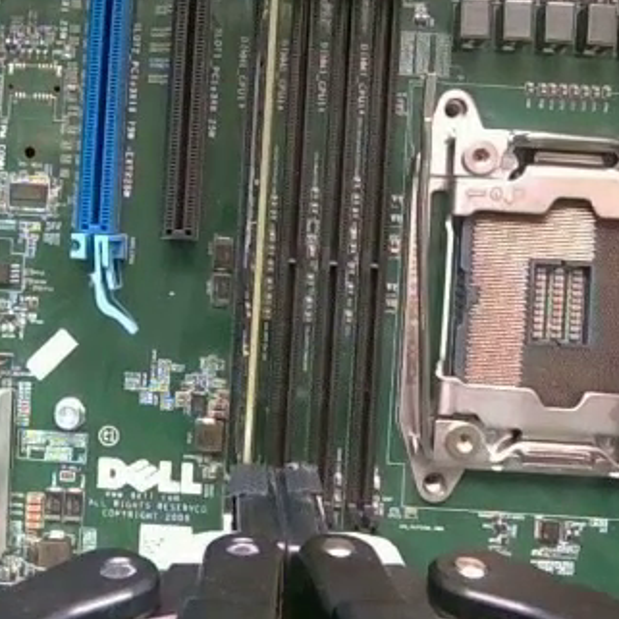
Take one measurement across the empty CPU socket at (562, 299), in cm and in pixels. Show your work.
Real span ≈ 8.3 cm
Opposite edges: (552, 473), (572, 136)
Apparent span = √((572 − 552)² + (473 − 136)²) = 338 px
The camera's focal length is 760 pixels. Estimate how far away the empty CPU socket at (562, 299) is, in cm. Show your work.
Distance = focal length × real span / apparent span = 760 × 8.3 / 338 = 18.7 cm
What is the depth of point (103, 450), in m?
0.19
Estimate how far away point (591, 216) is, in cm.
18.7
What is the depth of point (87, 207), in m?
0.18
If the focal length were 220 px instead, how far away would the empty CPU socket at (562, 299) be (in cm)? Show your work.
Distance = focal length × real span / apparent span = 220 × 8.3 / 338 = 5.4 cm
